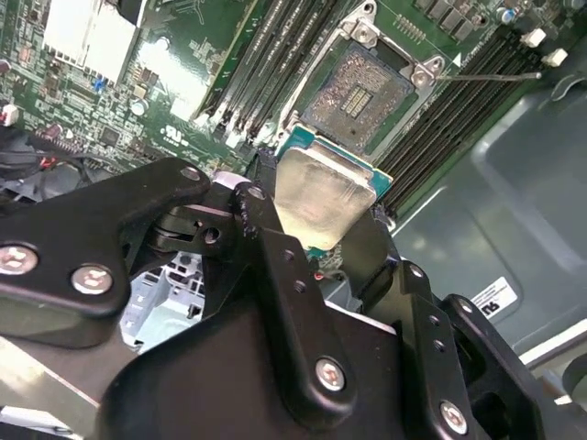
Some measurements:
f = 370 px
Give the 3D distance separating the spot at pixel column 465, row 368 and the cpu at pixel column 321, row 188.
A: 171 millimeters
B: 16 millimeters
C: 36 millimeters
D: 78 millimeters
D: 78 millimeters
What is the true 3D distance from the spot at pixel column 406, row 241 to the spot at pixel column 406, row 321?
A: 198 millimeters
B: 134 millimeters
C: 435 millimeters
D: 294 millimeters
A: 198 millimeters
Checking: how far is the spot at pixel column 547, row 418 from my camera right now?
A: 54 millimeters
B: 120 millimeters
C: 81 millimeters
C: 81 millimeters
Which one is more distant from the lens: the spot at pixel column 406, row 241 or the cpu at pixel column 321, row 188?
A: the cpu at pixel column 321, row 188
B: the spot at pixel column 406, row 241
B: the spot at pixel column 406, row 241
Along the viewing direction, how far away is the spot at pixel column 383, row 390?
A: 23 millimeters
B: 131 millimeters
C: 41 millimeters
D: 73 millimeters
D: 73 millimeters
